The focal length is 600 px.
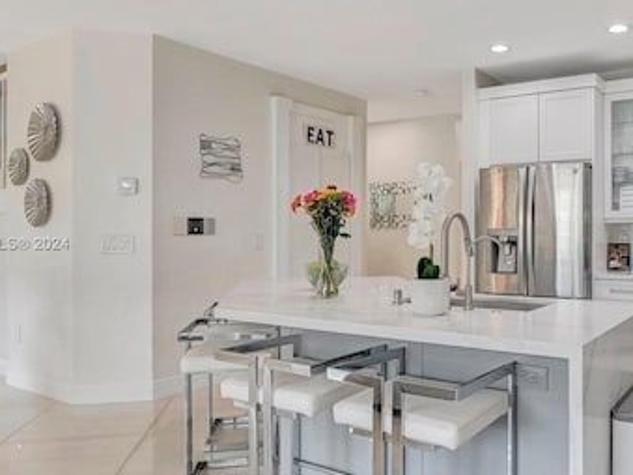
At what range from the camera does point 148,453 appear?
11.5ft

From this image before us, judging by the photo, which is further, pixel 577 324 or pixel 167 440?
pixel 167 440

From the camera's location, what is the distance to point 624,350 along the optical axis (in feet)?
6.42

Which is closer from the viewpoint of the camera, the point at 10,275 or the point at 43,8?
the point at 43,8

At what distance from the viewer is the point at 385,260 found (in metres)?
7.62

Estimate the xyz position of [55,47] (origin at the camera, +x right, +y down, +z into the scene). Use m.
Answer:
(-1.80, -1.34, 4.72)

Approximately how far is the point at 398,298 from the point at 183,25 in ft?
9.19

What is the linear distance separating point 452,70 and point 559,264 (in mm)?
1913

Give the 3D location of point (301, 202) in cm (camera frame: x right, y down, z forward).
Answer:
(-5, -16, 282)

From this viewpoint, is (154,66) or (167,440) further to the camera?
(154,66)

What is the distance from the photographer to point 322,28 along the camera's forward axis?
4237mm

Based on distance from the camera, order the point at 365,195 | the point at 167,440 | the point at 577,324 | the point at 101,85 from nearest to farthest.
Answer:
the point at 577,324 → the point at 167,440 → the point at 101,85 → the point at 365,195

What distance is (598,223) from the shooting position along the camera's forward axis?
14.7 feet

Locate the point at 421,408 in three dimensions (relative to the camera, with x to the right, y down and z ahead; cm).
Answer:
(34, 54, 189)

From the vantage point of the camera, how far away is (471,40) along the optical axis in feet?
14.0

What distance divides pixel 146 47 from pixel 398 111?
3.13 m

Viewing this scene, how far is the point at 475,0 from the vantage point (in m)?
3.54

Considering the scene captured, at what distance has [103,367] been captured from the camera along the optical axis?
4.57 metres

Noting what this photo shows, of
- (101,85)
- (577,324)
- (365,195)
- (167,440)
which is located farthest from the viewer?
(365,195)

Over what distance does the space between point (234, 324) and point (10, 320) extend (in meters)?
2.96

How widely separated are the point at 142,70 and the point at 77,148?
709 mm

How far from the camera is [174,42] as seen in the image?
4.74m

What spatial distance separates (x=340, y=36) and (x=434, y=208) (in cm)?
260
